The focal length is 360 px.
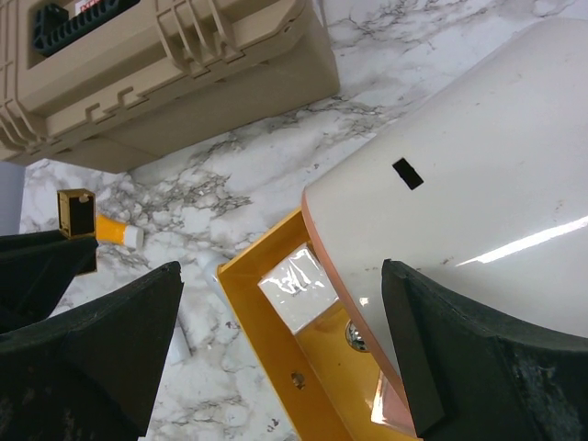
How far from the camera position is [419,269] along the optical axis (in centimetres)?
16.3

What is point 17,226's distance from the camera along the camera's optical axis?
764mm

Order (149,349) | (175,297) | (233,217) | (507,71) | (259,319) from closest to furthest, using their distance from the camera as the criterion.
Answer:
(149,349) < (175,297) < (507,71) < (259,319) < (233,217)

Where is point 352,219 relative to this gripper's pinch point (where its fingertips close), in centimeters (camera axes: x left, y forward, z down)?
(-3.5, 3.8, -2.2)

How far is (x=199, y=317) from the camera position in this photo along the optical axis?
51.4 cm

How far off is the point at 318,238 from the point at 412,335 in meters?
0.09

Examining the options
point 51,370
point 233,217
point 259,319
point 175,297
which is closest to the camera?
point 51,370

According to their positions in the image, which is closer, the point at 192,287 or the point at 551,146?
the point at 551,146

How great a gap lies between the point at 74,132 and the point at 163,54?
16.0 centimetres

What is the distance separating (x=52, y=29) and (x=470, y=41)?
466 mm

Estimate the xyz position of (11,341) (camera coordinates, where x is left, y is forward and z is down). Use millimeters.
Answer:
(58, 73, 24)

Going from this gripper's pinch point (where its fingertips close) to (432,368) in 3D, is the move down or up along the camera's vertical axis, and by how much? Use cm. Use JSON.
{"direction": "down", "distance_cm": 2.0}

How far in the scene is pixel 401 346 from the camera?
125mm

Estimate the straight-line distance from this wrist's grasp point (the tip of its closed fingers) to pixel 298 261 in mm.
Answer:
154

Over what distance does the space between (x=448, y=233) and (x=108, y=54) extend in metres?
0.34

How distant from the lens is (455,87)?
198 mm

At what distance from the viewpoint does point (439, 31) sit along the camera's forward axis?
0.42 meters

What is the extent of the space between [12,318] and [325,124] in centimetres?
38.0

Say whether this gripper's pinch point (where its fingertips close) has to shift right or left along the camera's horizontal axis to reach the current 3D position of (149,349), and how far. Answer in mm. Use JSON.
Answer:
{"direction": "left", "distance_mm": 42}

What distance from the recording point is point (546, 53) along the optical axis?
17.0 cm

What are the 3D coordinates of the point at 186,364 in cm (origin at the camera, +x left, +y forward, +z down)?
(15.9, 51.4, 20.3)

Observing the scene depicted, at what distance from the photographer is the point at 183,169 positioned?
56.2cm

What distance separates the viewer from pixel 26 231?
71.4 centimetres

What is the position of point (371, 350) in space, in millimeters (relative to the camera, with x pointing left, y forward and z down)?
(-35, 168, 60)

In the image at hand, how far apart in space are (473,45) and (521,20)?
0.05 metres

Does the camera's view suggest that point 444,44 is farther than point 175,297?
Yes

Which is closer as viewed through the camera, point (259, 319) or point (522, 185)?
point (522, 185)
